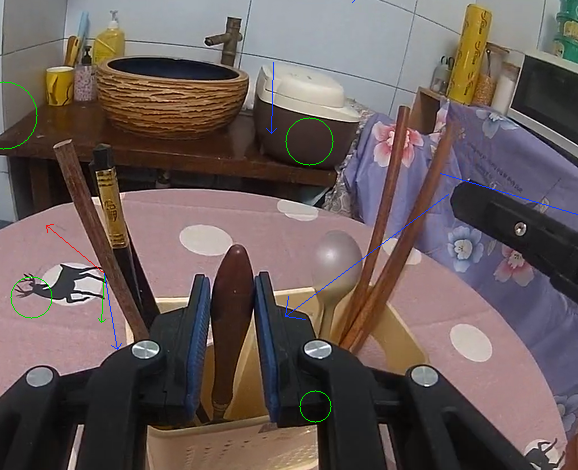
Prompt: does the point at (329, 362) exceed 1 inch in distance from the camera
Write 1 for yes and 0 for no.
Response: 1

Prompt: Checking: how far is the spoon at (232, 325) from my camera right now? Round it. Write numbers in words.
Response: five inches

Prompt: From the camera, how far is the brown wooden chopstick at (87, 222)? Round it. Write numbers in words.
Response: four inches

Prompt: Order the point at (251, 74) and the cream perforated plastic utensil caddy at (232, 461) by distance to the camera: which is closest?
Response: the cream perforated plastic utensil caddy at (232, 461)

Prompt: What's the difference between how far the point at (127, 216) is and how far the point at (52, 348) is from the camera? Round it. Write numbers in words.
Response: eight inches

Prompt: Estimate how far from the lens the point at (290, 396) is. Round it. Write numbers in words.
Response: three inches

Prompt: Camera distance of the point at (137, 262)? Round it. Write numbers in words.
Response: six inches

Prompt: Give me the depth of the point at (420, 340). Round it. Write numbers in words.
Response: sixteen inches

